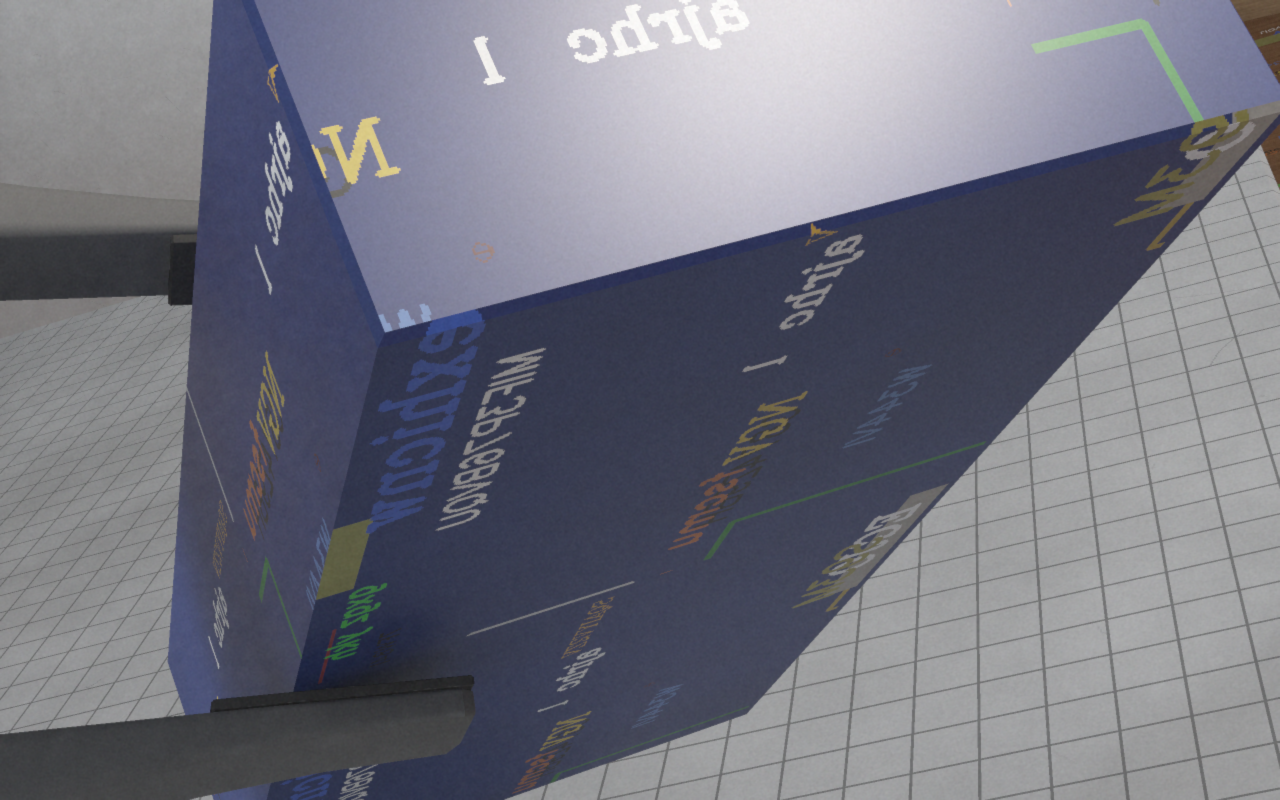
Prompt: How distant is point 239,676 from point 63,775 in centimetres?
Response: 4.7 cm

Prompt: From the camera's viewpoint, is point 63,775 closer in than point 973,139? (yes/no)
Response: no

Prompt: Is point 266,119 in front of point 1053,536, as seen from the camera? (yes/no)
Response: yes

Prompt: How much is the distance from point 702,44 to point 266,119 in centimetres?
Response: 3.8 cm

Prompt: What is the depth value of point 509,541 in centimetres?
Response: 21.7 cm

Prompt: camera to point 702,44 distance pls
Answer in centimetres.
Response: 17.9 cm

